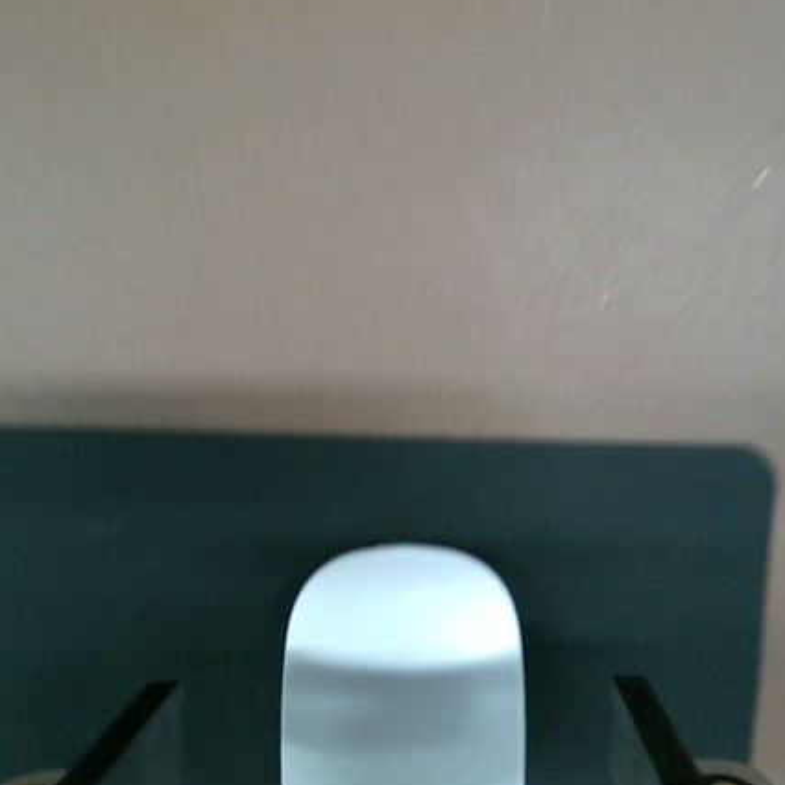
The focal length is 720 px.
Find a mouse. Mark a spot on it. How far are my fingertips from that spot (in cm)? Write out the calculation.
Where the fingertips would meet: at (402, 692), depth ~ 16.4 cm
Mouse: at (401, 719), depth ~ 17.4 cm
Ahead = object depth - fingertip depth = 17.4 - 16.4 = 1.0 cm
Right of the fingertips ~ -0.1 cm
Down from the fingertips ~ 1.0 cm
Distance = sqrt(ahead**2 + right**2 + down**2) = sqrt(1.0**2 + (-0.1)**2 + 1.0**2) = 1.4 cm
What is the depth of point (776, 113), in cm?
17.1
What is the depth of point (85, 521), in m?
0.175
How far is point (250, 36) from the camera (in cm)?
16.2
